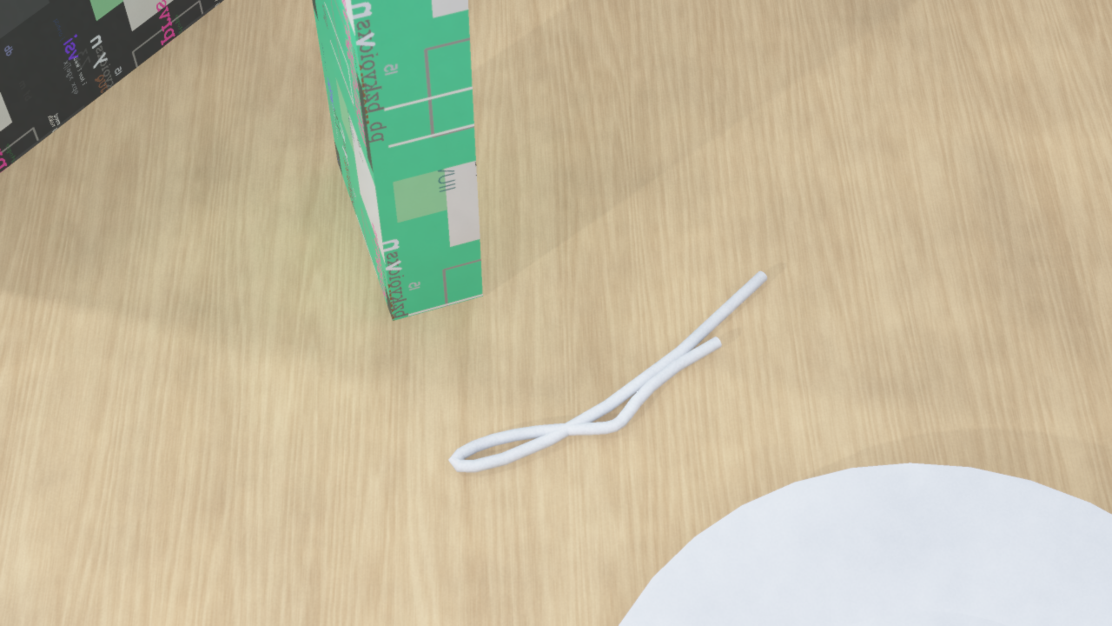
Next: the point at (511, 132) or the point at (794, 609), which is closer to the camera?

the point at (794, 609)

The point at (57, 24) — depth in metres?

0.660 m

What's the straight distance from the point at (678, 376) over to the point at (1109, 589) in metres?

0.171 m

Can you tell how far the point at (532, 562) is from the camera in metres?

0.583 m

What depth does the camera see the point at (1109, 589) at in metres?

0.566 m

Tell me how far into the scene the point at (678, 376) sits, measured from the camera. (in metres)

0.628 m

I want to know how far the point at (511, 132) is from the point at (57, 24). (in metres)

0.188 m

